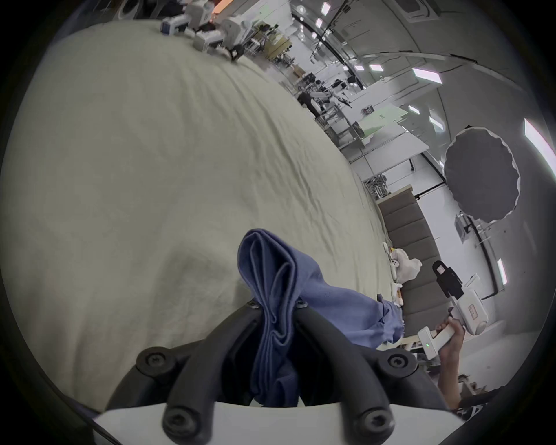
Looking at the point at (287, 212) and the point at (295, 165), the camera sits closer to the point at (287, 212).
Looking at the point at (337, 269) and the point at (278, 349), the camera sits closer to the point at (278, 349).
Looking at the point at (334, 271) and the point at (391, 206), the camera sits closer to the point at (334, 271).
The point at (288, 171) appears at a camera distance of 28.4 cm.
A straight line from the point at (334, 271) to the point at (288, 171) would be 19.4 cm long.
